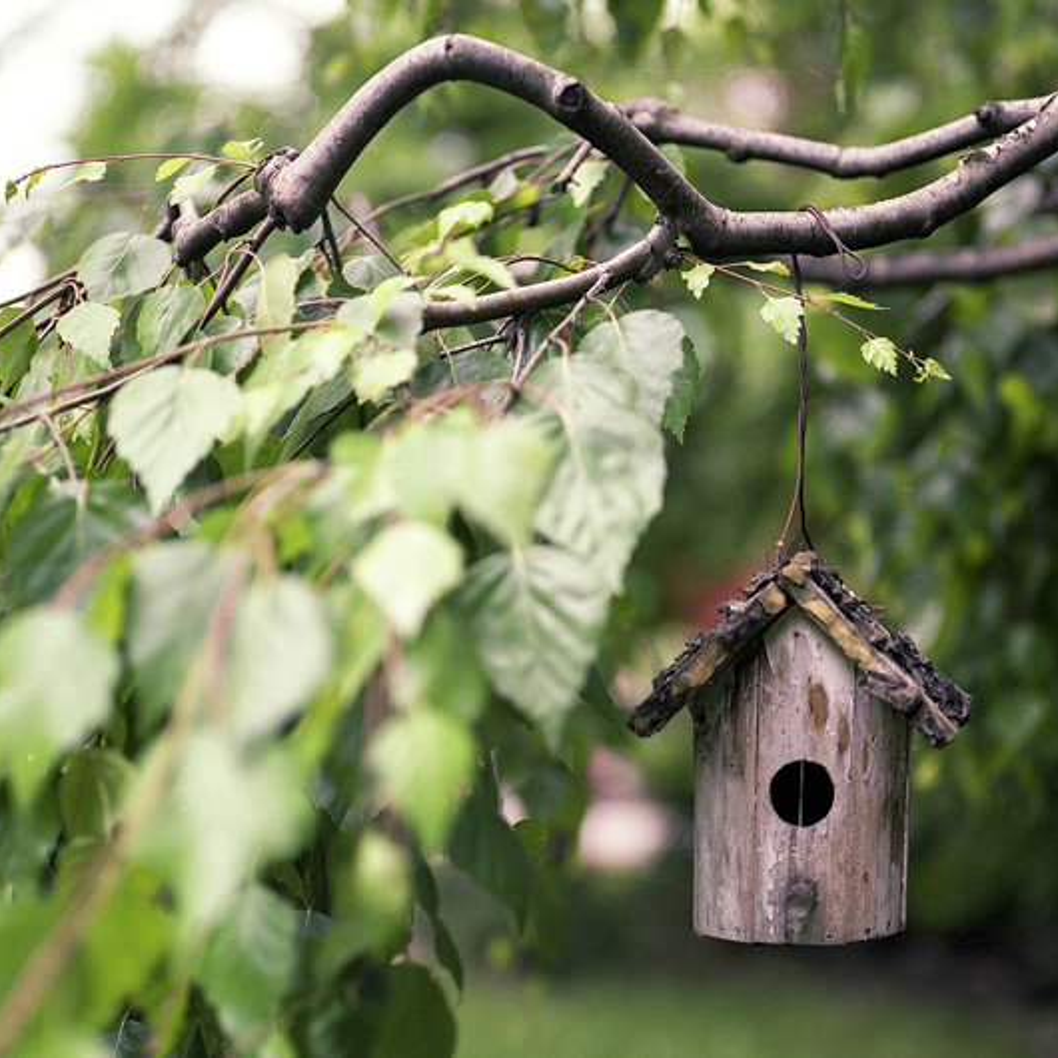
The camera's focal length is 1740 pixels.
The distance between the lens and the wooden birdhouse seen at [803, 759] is 0.945 metres.
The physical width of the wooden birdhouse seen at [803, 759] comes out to 0.177 metres.
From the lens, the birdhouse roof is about 0.921 metres away.
